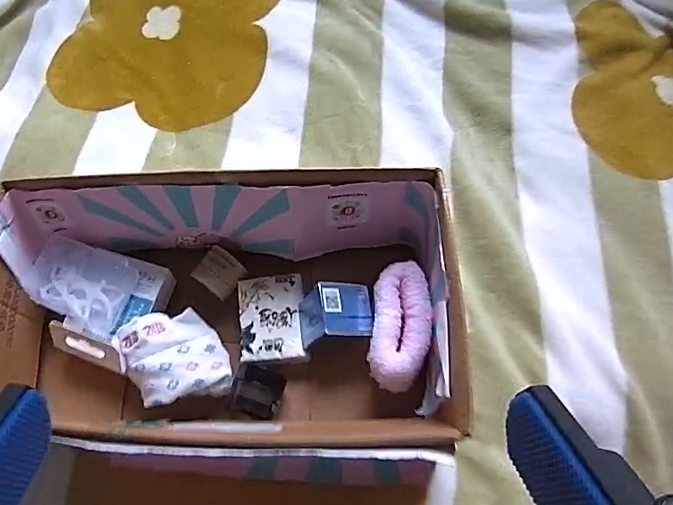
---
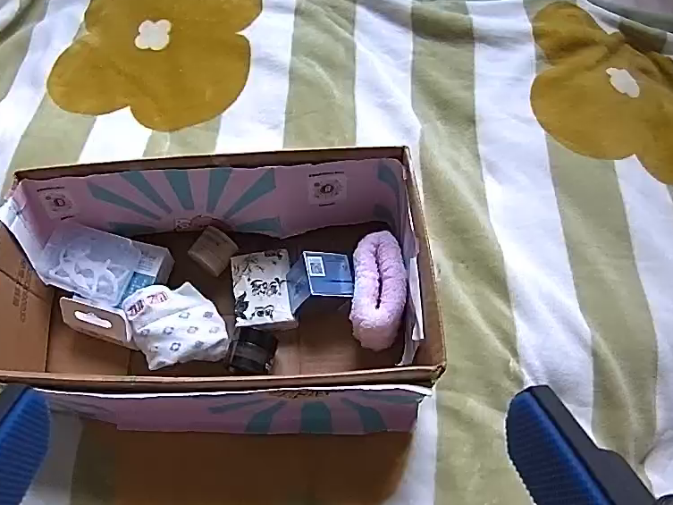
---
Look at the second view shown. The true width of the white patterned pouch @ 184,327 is 74 millimetres.
